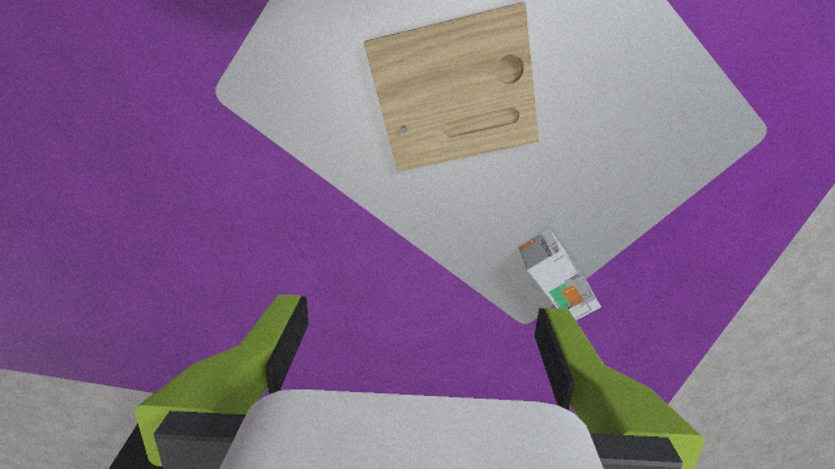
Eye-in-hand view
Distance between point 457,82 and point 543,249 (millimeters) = 199
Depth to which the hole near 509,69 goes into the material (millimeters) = 11
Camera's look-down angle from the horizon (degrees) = 61
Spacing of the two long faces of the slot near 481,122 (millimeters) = 16
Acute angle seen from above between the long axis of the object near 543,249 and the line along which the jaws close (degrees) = 51
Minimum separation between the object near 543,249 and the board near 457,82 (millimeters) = 109
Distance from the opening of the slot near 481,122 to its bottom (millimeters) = 6
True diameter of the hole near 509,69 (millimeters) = 26
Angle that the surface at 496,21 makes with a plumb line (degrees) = 90
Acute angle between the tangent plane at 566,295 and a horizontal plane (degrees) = 0
